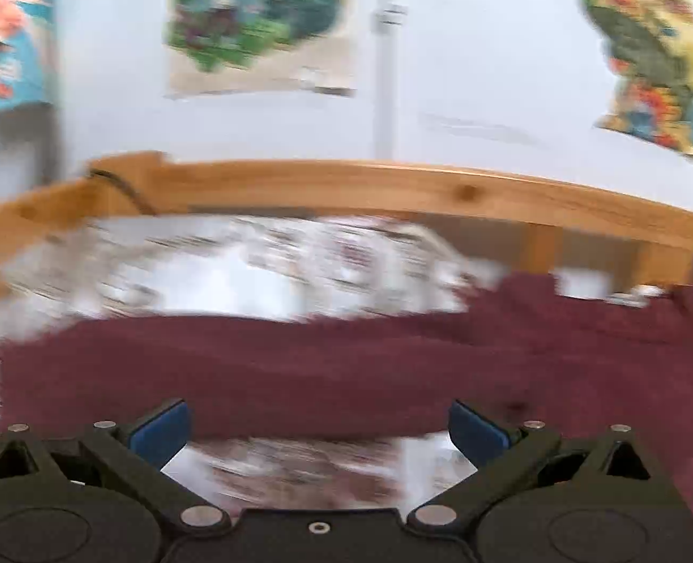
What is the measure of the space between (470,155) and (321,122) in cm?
19.7

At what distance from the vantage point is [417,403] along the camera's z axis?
290 millimetres

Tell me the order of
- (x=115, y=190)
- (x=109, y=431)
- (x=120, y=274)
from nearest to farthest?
(x=109, y=431) < (x=120, y=274) < (x=115, y=190)

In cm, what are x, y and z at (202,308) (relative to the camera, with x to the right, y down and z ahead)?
(-10.6, 1.9, 28.4)

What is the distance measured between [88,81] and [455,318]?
623 millimetres

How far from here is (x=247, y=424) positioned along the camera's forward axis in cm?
23.6

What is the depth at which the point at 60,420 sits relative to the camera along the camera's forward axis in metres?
0.176

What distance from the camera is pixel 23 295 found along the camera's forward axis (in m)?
0.253

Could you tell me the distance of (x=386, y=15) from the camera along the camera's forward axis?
432mm

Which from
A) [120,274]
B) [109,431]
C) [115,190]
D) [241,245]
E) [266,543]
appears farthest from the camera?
[115,190]

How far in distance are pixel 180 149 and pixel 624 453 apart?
57.8 cm

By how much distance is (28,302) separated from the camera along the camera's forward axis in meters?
0.248

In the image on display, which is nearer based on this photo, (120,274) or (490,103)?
(120,274)

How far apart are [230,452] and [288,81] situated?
442 millimetres

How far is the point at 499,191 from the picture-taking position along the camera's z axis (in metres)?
0.439

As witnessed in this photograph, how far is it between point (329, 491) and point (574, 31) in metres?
0.607

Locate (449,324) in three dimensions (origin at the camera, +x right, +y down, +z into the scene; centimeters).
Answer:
(9.7, 3.9, 36.7)

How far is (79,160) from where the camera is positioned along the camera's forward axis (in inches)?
20.74

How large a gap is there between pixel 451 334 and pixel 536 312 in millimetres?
114

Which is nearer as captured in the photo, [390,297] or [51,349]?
[51,349]

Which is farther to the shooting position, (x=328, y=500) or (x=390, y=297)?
(x=390, y=297)

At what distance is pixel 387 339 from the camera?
0.325 m

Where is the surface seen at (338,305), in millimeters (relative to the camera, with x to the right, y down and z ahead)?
(-7, 21, 353)
